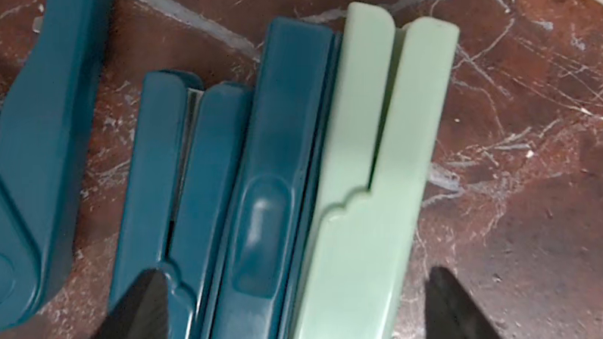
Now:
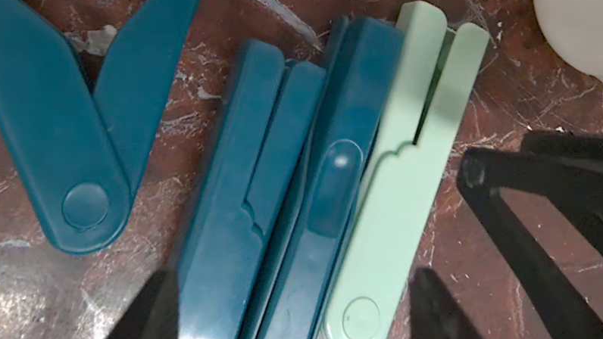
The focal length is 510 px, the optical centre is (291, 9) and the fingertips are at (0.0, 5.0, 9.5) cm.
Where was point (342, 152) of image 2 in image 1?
[264, 191]
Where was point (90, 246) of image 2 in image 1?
[5, 321]
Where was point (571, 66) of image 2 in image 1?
out of view
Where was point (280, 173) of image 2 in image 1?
[208, 222]
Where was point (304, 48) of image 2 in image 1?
[242, 65]
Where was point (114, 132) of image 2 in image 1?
[16, 198]
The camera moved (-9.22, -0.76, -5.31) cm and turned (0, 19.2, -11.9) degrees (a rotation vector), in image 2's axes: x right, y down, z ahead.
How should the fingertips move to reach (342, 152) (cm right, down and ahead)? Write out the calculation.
Same point in image 1: (264, 191)
Lens distortion: small
With the camera's turn undone = (264, 191) rotated by (0, -19.2, 11.9) degrees = (42, 179)
Parallax in x = 42 - 342 = -300 px
Pixels from centre = 42 - 291 = -249 px
Depth = (focal length × move right - pixels from centre × move ahead) / parallax = (510 × (-9.22) - (-249) × (-5.31)) / (-300) = (-4702.2 - 1322.19) / (-300) = -6024.39 / (-300) = 20.1 cm
Right of the camera ≈ 2.0 cm
Down from the camera ≈ 5.3 cm
Offset = (right, down, depth) - fingertips = (2.0, 5.3, 20.1) - (0.0, 5.0, 9.5) = (2.0, 0.3, 10.6) cm
Between the fingers? no
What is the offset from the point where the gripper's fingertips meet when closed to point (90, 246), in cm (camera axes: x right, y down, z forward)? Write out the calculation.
Same point in image 1: (5, 321)
Lens distortion: small
With the camera's turn undone = (5, 321) rotated by (0, -19.2, 11.9) degrees = (-376, 320)
Parallax in x = -376 - 90 = -466 px
Pixels from centre = -376 - 291 = -667 px
Depth = (focal length × move right - pixels from centre × move ahead) / parallax = (510 × (-9.22) - (-667) × (-5.31)) / (-466) = (-4702.2 - 3541.77) / (-466) = -8243.97 / (-466) = 17.7 cm
Right of the camera ≈ -7.0 cm
Down from the camera ≈ 7.7 cm
Offset = (right, down, depth) - fingertips = (-7.0, 7.7, 17.7) - (0.0, 5.0, 9.5) = (-7.0, 2.7, 8.2) cm
Between the fingers? no
